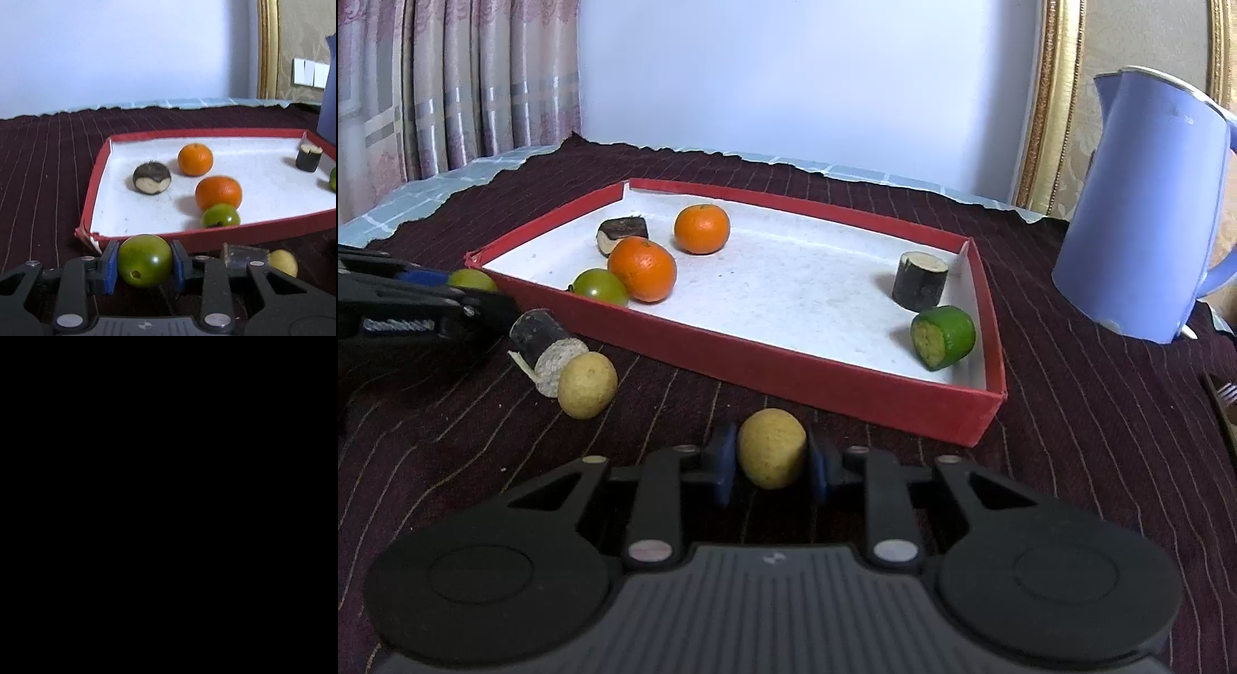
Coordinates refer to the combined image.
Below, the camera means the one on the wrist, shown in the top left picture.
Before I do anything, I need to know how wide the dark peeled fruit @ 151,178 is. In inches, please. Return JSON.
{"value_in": 1.6}
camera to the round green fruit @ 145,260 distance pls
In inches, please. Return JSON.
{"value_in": 4.8}
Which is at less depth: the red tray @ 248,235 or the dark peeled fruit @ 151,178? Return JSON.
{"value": "red tray"}
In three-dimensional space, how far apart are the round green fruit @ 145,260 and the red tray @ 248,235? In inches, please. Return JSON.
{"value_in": 4.0}
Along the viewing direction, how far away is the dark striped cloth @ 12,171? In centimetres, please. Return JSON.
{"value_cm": 34.1}
